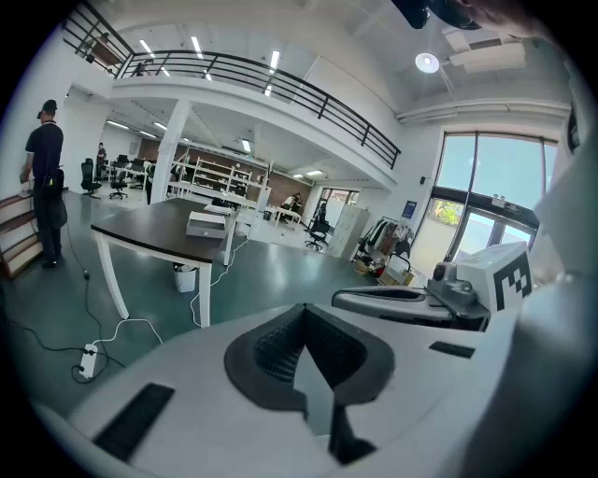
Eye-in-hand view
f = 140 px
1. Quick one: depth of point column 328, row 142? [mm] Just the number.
2617
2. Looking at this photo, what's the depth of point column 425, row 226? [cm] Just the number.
277.0
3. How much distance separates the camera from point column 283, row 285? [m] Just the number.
1.939
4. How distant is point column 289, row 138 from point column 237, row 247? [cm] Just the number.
306.3
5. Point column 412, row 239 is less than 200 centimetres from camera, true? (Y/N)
N
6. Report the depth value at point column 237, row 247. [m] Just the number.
2.430
